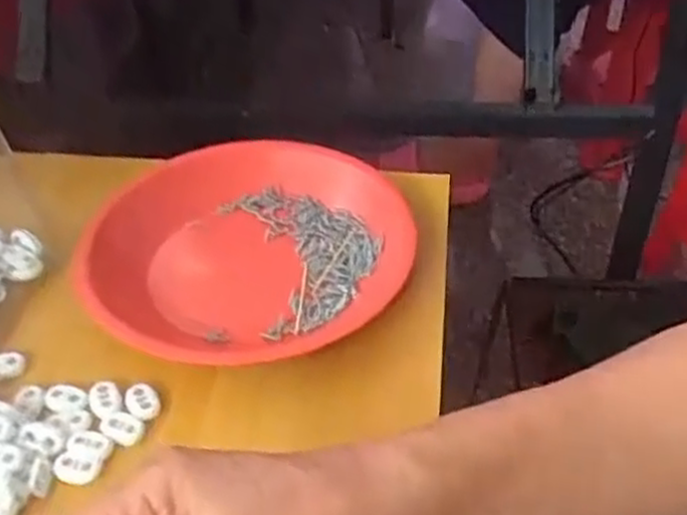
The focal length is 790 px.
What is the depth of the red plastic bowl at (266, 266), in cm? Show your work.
Endpoints: (73, 281), (414, 224)
Real size: about 21.4 cm
Apparent size = sqrt((414 - 73)^2 + (281 - 224)^2) = 346 px
Distance = focal length * real size / apparent size = 790 * 21.4 / 346 = 48.9 cm
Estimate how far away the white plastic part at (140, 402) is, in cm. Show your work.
Endpoints: (143, 383), (143, 421)
Real size: about 2.0 cm
Apparent size = 421 - 383 = 38 px
Distance = focal length * real size / apparent size = 790 * 2.0 / 38 = 41.6 cm
